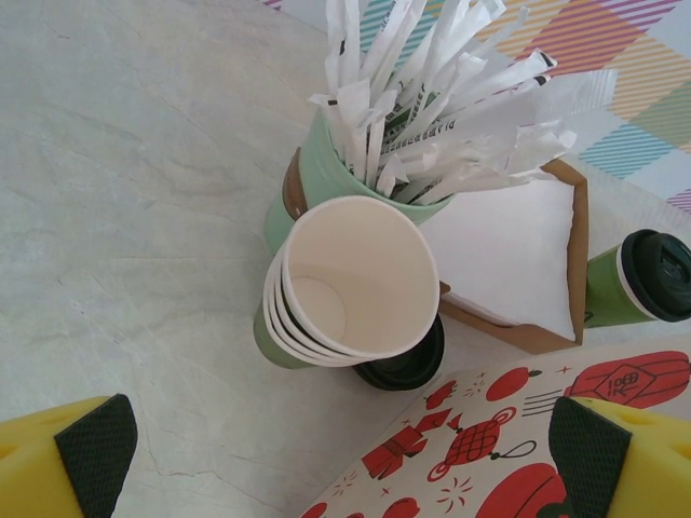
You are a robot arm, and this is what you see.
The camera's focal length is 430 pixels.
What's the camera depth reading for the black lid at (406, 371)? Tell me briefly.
Close to 35.4cm.
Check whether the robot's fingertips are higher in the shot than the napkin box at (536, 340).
No.
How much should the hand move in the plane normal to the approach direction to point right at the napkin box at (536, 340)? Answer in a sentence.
Shift 19.2cm to the right and 17.8cm down.
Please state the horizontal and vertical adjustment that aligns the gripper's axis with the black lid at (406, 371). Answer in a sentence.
It's 5.6cm to the right and 16.6cm down.
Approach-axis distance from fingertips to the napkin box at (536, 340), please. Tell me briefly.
Around 26.7cm forward.
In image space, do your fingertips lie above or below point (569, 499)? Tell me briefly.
The fingertips appear above point (569, 499) in the image.
